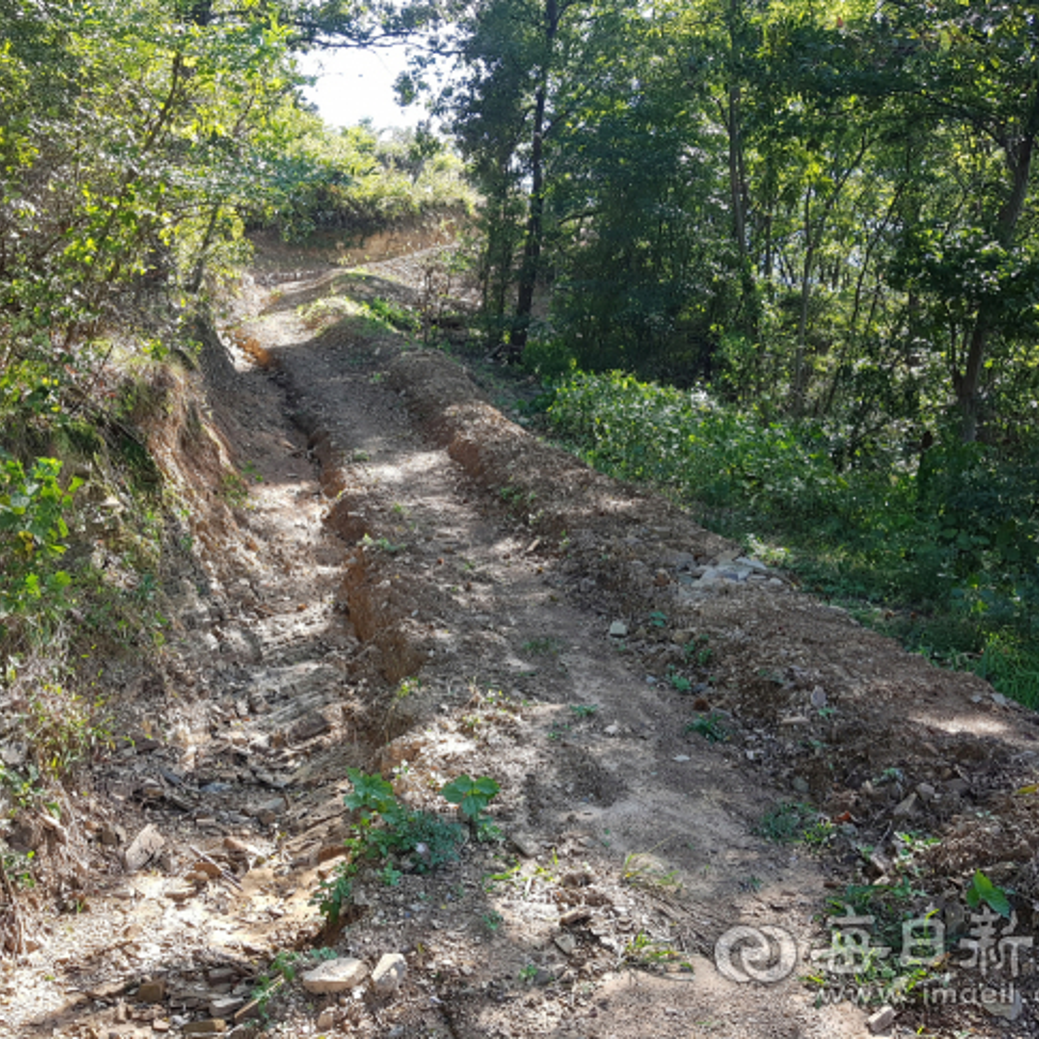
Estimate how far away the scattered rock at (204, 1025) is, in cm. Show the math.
Endpoints: (182, 1027), (227, 1027)
Actual span ~ 16.4 cm
Apparent span = 227 - 182 = 45 px
Focal length ~ 820 px
Depth = focal length * actual span / apparent span = 820 * 16.4 / 45 = 298.8 cm
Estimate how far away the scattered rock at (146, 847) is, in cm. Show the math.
Endpoints: (159, 832), (125, 869)
Actual span ~ 24.9 cm
Apparent span = sqrt((159 - 125)**2 + (869 - 832)**2) = 50 px
Depth = focal length * actual span / apparent span = 820 * 24.9 / 50 = 408.4 cm
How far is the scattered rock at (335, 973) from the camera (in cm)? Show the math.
Endpoints: (302, 984), (368, 967)
Actual span ~ 24.4 cm
Apparent span = sqrt((368 - 302)**2 + (984 - 967)**2) = 68 px
Depth = focal length * actual span / apparent span = 820 * 24.4 / 68 = 294.2 cm
